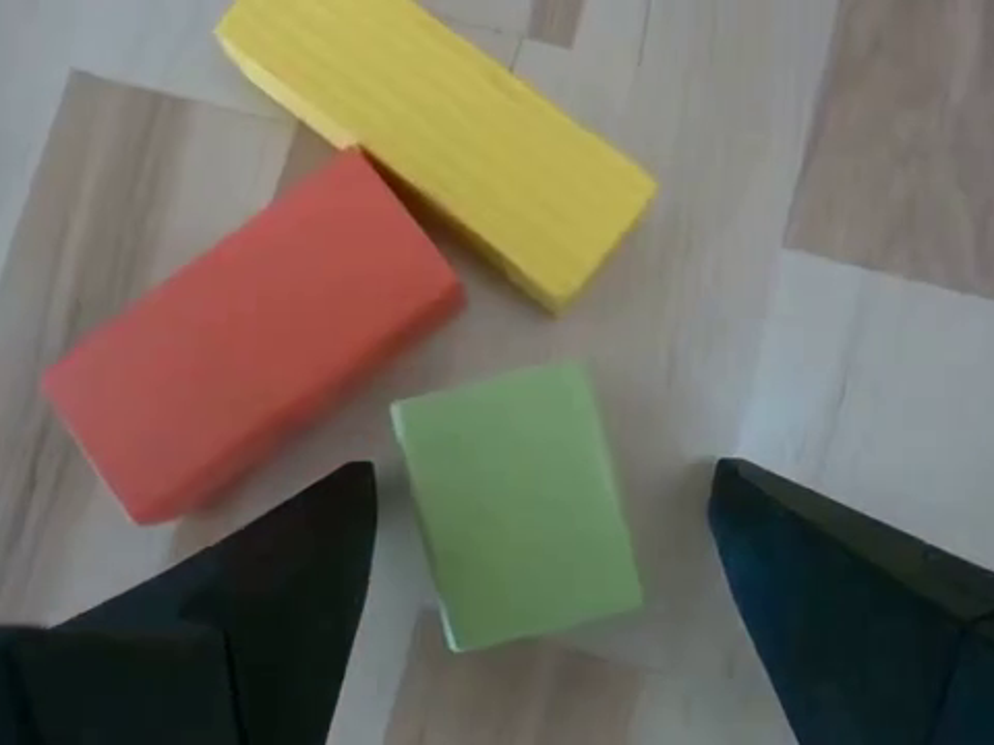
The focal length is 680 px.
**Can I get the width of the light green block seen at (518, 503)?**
1.1 in

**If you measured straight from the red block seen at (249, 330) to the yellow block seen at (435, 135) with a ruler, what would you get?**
1.6 in

